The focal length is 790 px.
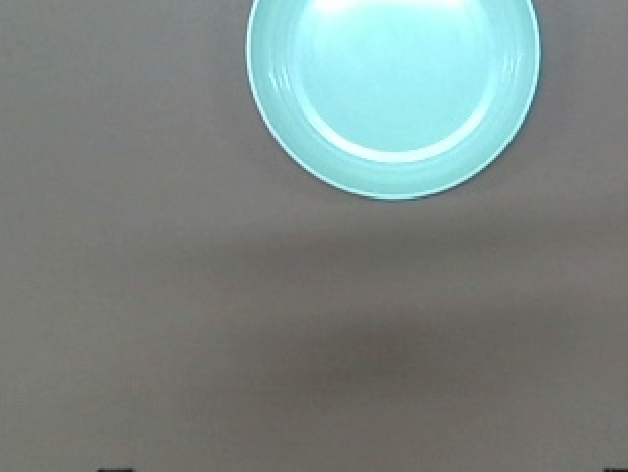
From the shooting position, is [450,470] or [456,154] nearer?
[456,154]

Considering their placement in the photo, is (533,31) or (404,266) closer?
(533,31)

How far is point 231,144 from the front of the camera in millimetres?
569

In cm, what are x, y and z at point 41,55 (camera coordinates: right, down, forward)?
(-18.8, -12.7, 57.0)

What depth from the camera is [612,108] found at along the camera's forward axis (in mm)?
530

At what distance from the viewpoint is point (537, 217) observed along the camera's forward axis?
1.817 feet

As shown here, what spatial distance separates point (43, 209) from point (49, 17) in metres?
0.137

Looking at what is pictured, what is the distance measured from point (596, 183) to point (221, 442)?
342 millimetres

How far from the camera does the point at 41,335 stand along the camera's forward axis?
619 millimetres

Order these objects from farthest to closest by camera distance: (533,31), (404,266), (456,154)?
1. (404,266)
2. (456,154)
3. (533,31)

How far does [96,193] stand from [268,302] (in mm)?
146

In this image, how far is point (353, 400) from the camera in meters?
0.602

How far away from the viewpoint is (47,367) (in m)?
0.624

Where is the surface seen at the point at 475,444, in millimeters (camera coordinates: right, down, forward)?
(124, 159, 599)

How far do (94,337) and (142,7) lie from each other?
0.802 feet

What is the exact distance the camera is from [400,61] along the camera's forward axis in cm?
53.4

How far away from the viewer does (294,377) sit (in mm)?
603

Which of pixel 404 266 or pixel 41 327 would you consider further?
pixel 41 327

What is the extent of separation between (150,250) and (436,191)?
0.700 feet

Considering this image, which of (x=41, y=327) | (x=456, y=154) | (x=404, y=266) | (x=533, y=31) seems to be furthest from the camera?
(x=41, y=327)

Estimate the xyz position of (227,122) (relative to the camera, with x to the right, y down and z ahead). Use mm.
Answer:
(-59, -81, 565)

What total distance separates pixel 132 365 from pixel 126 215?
0.114m

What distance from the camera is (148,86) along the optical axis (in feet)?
1.857
